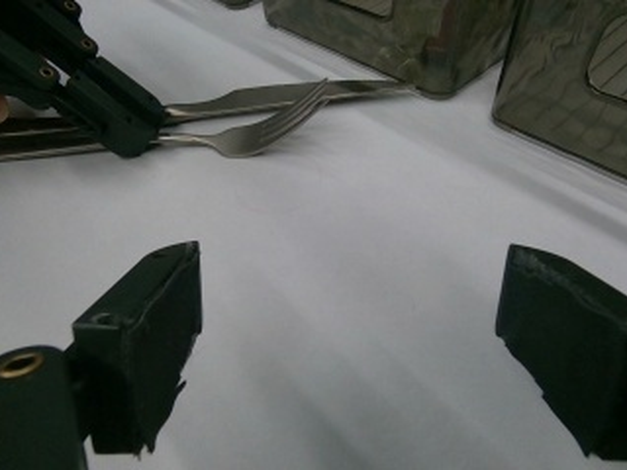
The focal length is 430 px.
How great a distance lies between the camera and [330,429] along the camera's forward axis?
0.12 m

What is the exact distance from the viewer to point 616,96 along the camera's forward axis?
0.16m

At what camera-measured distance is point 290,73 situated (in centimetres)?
24.4

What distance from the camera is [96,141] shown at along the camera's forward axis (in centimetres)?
21.5

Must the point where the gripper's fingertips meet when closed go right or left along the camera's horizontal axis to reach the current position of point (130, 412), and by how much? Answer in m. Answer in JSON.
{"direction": "left", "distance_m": 0.035}

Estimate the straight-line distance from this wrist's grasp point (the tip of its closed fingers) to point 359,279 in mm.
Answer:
42

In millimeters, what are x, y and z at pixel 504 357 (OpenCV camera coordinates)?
(58, 37, 129)

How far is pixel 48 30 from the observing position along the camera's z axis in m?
0.19

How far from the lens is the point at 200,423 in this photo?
125mm

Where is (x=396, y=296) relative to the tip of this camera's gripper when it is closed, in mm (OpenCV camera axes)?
(21, 15, 33)

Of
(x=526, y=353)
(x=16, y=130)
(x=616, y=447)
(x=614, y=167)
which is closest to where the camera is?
(x=616, y=447)

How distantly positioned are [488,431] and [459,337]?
0.03 meters

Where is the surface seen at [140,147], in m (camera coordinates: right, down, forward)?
(-0.083, -0.042, 0.203)

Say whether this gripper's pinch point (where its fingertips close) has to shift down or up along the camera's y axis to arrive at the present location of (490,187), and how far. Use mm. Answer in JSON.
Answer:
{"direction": "up", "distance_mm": 26}

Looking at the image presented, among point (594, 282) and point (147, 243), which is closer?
point (594, 282)

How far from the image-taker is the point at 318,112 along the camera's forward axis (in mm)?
216

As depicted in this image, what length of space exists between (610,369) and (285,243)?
0.12 m

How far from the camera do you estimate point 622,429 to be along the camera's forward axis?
0.07m

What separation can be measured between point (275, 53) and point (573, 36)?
0.530 feet

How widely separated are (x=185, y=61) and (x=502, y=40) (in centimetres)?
18.4

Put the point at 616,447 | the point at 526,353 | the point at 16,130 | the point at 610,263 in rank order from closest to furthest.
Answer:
the point at 616,447 → the point at 526,353 → the point at 610,263 → the point at 16,130

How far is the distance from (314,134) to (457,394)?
133 mm

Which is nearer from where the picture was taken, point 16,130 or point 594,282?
point 594,282

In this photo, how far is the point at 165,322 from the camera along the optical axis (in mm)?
73

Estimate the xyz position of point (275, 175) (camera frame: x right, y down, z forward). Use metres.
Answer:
(-0.017, -0.027, 0.190)

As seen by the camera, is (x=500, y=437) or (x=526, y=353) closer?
(x=526, y=353)

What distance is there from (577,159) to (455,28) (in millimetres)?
78
